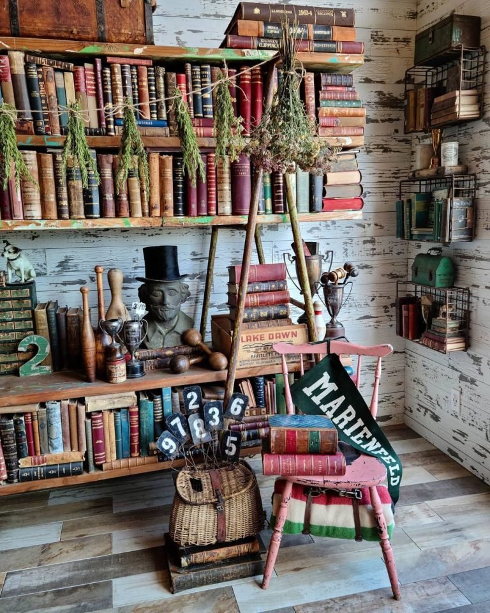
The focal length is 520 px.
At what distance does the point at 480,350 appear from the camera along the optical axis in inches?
98.3

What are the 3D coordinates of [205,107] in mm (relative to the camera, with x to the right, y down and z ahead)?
(-166, -828, 2170)

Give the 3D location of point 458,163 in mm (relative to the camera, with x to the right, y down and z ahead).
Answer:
(1035, -695, 2527)

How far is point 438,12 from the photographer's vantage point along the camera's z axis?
2633 mm

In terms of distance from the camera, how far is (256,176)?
2.05 metres

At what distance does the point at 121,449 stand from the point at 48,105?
142cm

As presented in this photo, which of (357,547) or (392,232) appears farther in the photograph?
(392,232)

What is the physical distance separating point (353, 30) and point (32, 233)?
1.72 metres

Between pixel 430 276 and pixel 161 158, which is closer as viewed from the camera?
pixel 161 158

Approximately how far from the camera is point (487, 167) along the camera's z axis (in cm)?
236

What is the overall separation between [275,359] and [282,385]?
14 centimetres

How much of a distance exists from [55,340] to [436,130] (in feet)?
6.66

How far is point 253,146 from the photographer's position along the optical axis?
183 centimetres

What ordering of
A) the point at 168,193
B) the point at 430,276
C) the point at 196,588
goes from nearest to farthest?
the point at 196,588, the point at 168,193, the point at 430,276

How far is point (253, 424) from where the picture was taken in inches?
91.7

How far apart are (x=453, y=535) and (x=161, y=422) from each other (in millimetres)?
1278

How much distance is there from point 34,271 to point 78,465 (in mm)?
870

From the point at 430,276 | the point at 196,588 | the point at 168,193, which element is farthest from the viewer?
the point at 430,276

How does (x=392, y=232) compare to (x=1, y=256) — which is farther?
(x=392, y=232)

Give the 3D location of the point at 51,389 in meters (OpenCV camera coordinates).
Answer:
(-0.78, 0.33, 2.09)

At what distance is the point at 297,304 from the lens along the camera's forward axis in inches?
96.9

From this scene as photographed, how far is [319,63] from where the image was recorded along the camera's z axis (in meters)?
2.24

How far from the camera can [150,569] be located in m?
1.94
